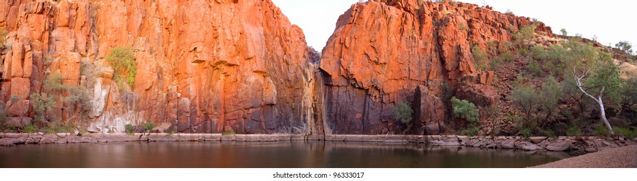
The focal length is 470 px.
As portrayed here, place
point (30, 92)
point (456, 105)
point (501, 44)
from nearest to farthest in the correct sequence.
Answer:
point (30, 92) < point (456, 105) < point (501, 44)

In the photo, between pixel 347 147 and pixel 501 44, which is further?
pixel 501 44

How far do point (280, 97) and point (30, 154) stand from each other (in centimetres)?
4475

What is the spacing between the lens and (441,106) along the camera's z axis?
200ft

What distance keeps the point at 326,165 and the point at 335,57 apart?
158 feet

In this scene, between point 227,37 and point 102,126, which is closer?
point 102,126

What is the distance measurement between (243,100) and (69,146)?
2914cm

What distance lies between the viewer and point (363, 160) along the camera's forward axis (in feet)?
97.7

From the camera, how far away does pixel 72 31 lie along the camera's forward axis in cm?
5756

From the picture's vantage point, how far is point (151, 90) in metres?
60.1

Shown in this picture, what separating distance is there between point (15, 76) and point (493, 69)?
58.6 meters

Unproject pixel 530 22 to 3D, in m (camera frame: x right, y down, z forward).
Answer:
(35.83, -11.52, 79.94)

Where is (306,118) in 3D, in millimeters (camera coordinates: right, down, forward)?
(-1871, 4284, 72062)

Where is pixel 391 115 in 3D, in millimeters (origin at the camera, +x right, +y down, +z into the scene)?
(10568, 3600, 68438)

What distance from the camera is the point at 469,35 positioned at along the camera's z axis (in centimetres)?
7281

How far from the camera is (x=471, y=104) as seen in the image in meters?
55.8

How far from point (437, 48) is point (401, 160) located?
4619 centimetres

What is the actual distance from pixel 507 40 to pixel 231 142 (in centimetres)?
4726

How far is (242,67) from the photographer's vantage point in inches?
2643

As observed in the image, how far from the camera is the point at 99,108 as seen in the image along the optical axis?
53.8m

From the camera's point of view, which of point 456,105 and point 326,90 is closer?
point 456,105

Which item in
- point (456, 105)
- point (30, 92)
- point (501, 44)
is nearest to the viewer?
point (30, 92)

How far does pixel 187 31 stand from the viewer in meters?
64.6
